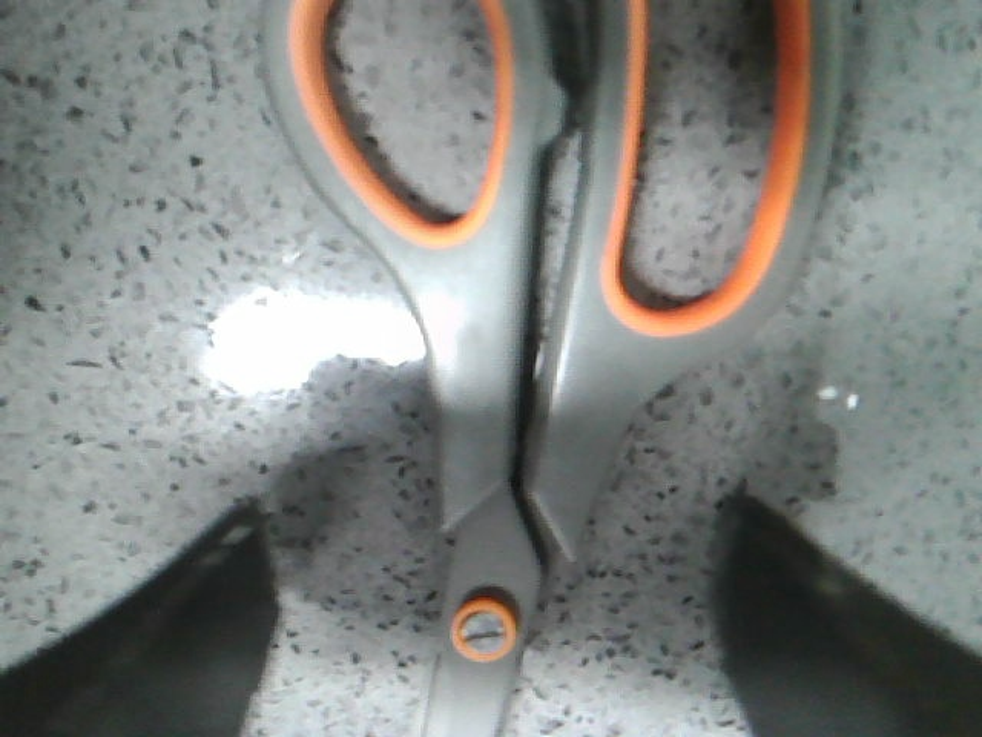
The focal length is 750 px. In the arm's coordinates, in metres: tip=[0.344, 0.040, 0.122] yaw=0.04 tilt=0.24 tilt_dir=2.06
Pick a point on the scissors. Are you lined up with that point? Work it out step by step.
Scissors: pixel (533, 418)
Going straight down, the gripper lands at: (504, 543)
Offset right in the image ≈ 0.005 m
Offset up in the image ≈ 0.021 m
Image right, in the arm's axes = (cos(yaw), sin(yaw)) = (cos(0.04), sin(0.04)) = (0.999, 0.040)
Image up, in the arm's axes = (-sin(yaw), cos(yaw)) = (-0.040, 0.999)
Move = offset right · image right + offset up · image up = 0.005 · (0.999, 0.040) + 0.021 · (-0.040, 0.999) = (0.004, 0.021) m
Goal = tip + move = (0.344, 0.040) + (0.004, 0.021) = (0.348, 0.061) m
Distance to move = √(0.004² + 0.021²) = 0.021 m
Lined up (within 0.02 m)? 0.021 ≥ 0.02, so no
